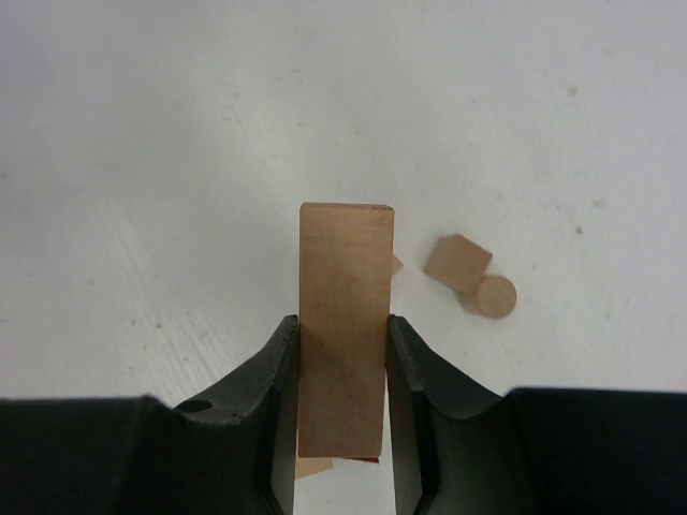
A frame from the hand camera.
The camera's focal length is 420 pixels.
What's the depth to point (529, 42)? Use a full sentence. Measured from the camera, point (529, 42) is 31.2 centimetres away.
how far between the tan cube at (458, 263) and the pale tan flat bar at (344, 323)
Use a full sentence. A straight line from the tan cube at (458, 263) to the pale tan flat bar at (344, 323) would be 15.7 centimetres long.
Point (156, 394) is how far from the camera? Use a full sentence. Point (156, 394) appears at a camera distance of 26.8 centimetres.
How far do you reckon point (529, 42) is from point (359, 25)? Use a full sentence. Taking depth into account, point (529, 42) and point (359, 25) are 12.9 centimetres apart.
